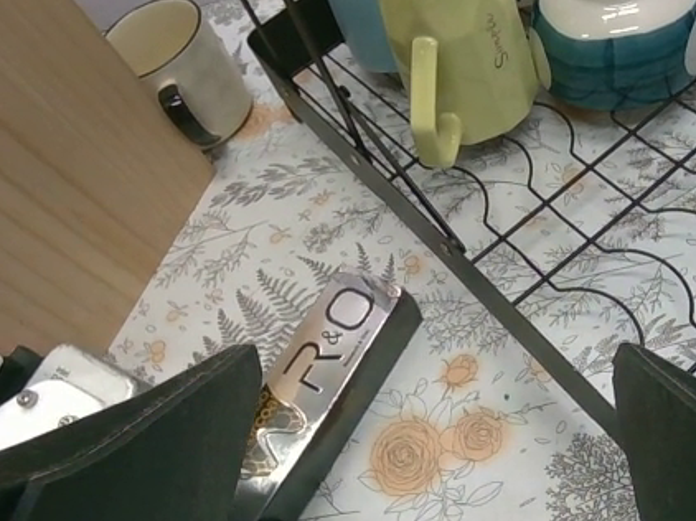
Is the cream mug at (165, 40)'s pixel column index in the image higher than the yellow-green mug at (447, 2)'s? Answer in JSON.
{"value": "no"}

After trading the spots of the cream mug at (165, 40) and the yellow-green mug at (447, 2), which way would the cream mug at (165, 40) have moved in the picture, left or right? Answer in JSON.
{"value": "right"}

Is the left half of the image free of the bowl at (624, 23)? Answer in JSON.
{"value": "yes"}

